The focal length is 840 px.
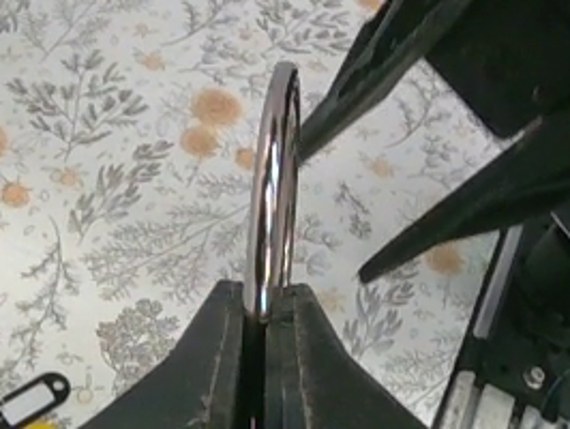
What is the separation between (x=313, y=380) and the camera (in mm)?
96

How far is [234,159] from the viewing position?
633 millimetres

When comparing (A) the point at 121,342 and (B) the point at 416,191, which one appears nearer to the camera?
(A) the point at 121,342

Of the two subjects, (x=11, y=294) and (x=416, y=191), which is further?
(x=416, y=191)

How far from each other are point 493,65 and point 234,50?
0.474 meters

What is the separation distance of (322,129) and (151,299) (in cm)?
34.1

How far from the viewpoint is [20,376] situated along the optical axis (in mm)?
494

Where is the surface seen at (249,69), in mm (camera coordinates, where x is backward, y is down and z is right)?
(-697, -121, -30)

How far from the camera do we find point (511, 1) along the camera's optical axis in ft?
0.779

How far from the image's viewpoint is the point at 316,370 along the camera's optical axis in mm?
99

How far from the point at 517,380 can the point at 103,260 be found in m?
0.288

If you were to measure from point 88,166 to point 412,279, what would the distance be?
9.70 inches

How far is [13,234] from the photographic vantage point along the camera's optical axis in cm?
54.9

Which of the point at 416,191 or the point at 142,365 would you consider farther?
the point at 416,191

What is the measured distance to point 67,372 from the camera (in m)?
0.501

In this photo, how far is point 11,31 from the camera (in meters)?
0.660

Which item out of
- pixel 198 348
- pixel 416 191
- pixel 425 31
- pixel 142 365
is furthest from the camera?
pixel 416 191

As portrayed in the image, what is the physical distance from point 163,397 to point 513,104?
194mm

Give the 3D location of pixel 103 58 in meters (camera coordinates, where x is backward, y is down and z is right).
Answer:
(-0.665, -0.125, -0.146)

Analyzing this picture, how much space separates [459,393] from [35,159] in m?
0.335

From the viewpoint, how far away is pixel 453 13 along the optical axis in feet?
0.730

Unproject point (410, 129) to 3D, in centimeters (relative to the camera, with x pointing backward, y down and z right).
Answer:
(-69.8, -7.1, 10.4)

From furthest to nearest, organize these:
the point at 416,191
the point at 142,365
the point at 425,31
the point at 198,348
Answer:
1. the point at 416,191
2. the point at 142,365
3. the point at 425,31
4. the point at 198,348
